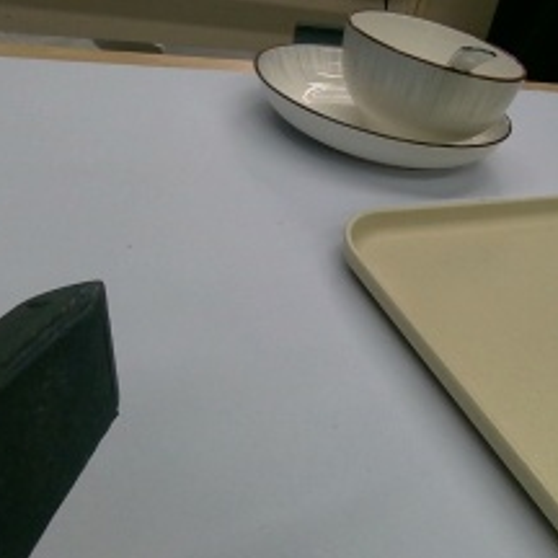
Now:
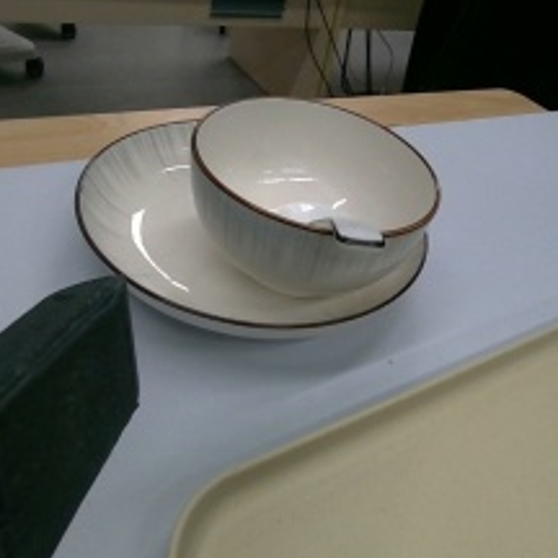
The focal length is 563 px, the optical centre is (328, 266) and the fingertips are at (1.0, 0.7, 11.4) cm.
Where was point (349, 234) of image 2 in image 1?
[465, 71]
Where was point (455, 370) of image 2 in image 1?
[534, 199]
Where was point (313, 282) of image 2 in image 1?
[432, 117]
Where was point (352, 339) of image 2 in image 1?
[452, 185]
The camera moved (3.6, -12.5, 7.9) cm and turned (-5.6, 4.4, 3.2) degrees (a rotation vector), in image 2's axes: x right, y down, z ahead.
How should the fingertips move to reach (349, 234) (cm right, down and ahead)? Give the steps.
Match in image 1: (465, 71)
Lens distortion: small
Without the rotation = (465, 71) rotated by (5.6, -4.4, -3.2) degrees = (412, 4)
Disparity in y = 4 - 234 = -230 px
Pixels from centre = 4 - 266 = -262 px
Depth = (focal length * move down - pixels from centre * move ahead) / disparity = (563 * (-12.5) - (-262) * 7.9) / (-230) = (-7037.5 - (-2069.8)) / (-230) = -4967.7 / (-230) = 21.6 cm
Right of the camera = (x - centre x) * depth / focal length = (349 - 328) * 21.6 / 563 = 0.8 cm
Down from the camera = (y - centre y) * depth / focal length = (234 - 266) * 21.6 / 563 = -1.2 cm
Offset = (right, down, depth) - fingertips = (0.8, -1.2, 21.6) - (1.0, 0.7, 11.4) = (-0.2, -1.9, 10.2) cm
Between the fingers? no
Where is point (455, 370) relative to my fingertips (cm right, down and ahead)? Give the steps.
Match in image 1: (534, 199)
Lens distortion: small
Without the rotation = (534, 199) rotated by (5.6, -4.4, -3.2) degrees = (484, 135)
Disparity in y = 135 - 370 = -235 px
Pixels from centre = 135 - 266 = -131 px
Depth = (focal length * move down - pixels from centre * move ahead) / disparity = (563 * (-12.5) - (-131) * 7.9) / (-235) = (-7037.5 - (-1034.9)) / (-235) = -6002.6 / (-235) = 25.5 cm
Right of the camera = (x - centre x) * depth / focal length = (455 - 328) * 25.5 / 563 = 5.8 cm
Down from the camera = (y - centre y) * depth / focal length = (370 - 266) * 25.5 / 563 = 4.7 cm
Offset = (right, down, depth) - fingertips = (5.8, 4.7, 25.5) - (1.0, 0.7, 11.4) = (4.8, 4.0, 14.1) cm
Between the fingers? no
